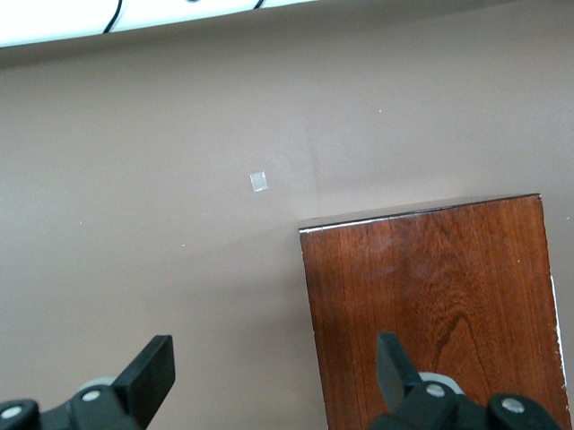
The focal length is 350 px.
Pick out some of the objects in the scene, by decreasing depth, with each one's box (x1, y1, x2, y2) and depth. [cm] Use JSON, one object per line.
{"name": "small clear tape piece", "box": [250, 171, 268, 193], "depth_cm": 57.5}
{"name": "brown wooden board", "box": [300, 194, 571, 430], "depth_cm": 36.2}

